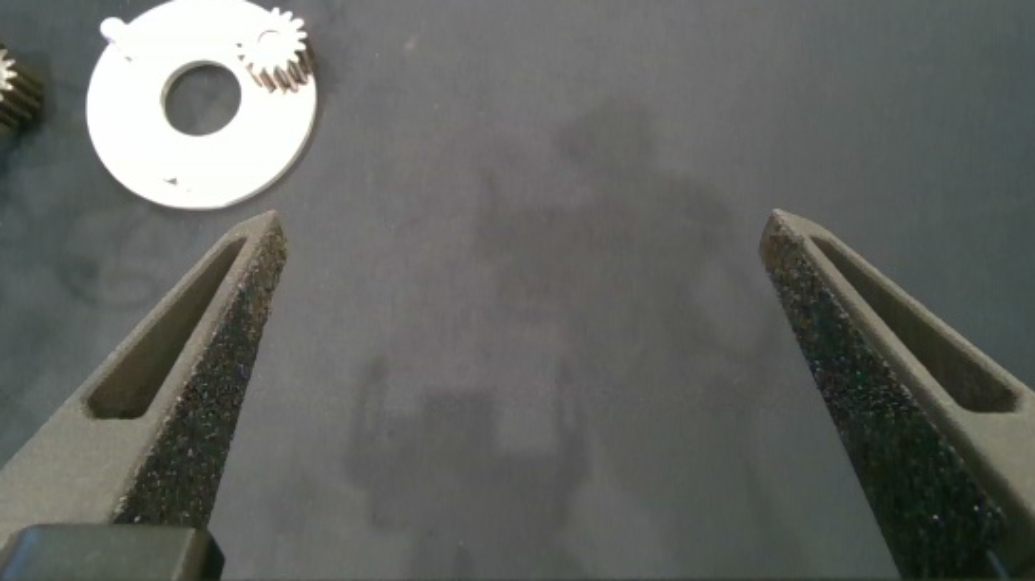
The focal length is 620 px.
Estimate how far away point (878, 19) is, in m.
0.40
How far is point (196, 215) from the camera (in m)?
0.37
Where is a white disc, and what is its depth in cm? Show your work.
Location: (194, 171)
Opposite edges: (88, 102), (316, 102)
Apparent size = 316 - 88 = 228 px
True size ≈ 13.9 cm
Depth = focal length × true size / apparent size = 620 × 13.9 / 228 = 37.8 cm
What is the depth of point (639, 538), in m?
0.33
